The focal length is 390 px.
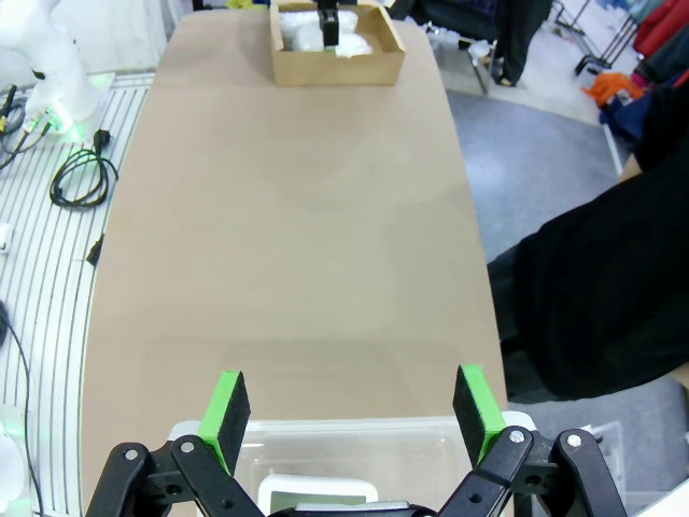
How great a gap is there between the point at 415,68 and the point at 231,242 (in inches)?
21.73

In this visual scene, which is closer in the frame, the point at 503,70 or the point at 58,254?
the point at 58,254

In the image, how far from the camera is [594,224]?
55.1 cm

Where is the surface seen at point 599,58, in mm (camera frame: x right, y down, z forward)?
(2190, -1795, 2540)

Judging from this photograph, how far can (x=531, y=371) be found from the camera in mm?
723

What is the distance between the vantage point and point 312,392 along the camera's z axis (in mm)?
487

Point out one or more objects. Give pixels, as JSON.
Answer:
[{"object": "clear tub", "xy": [354, 436]}]

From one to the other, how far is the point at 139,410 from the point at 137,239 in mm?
248

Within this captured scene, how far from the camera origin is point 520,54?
1963mm

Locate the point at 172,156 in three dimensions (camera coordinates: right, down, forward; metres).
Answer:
(-0.286, -0.183, 0.593)

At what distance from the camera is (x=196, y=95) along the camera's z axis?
2.139 feet

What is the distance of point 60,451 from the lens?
0.495 metres

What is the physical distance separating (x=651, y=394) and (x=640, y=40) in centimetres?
293.8

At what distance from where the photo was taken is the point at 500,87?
222.2 cm

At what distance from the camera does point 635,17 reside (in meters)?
2.309

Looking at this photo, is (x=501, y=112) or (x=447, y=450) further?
(x=501, y=112)

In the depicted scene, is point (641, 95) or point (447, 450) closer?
point (447, 450)

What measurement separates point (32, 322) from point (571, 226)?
1.005 meters
